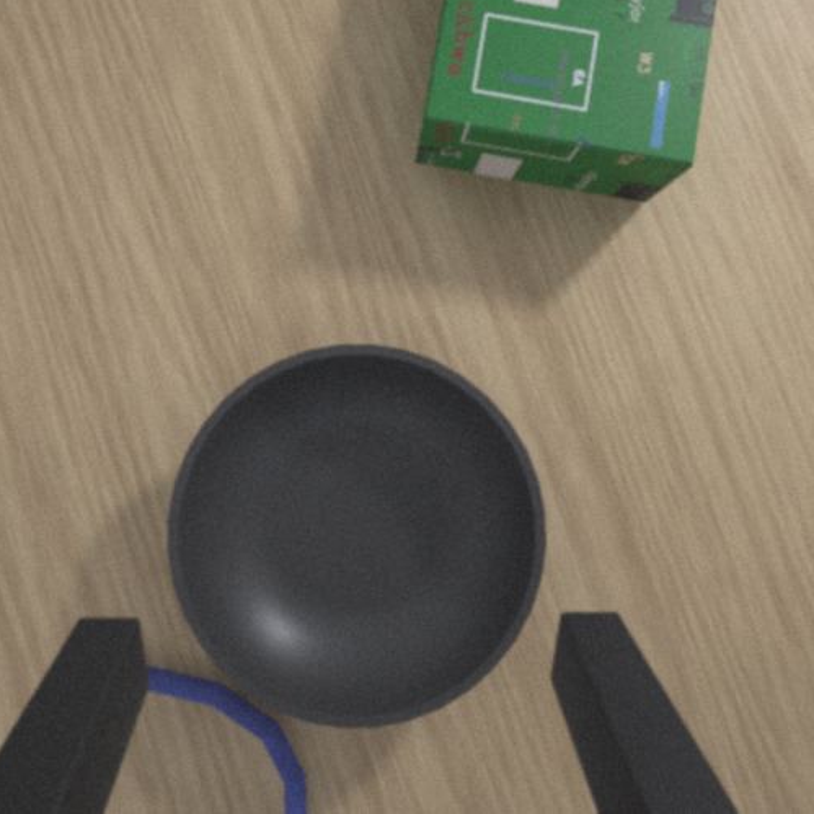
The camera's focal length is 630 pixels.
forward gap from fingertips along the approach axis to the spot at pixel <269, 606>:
7.3 cm
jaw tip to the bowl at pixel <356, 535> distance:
9.5 cm
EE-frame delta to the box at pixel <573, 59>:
Right: 6.3 cm / up: 9.2 cm / forward: 11.9 cm
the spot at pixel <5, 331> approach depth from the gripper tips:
11.9 cm
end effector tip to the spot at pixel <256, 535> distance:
9.8 cm
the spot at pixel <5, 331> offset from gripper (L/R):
Left: 11.0 cm
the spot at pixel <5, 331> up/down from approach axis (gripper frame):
Up: 1.4 cm
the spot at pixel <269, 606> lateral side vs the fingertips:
Left
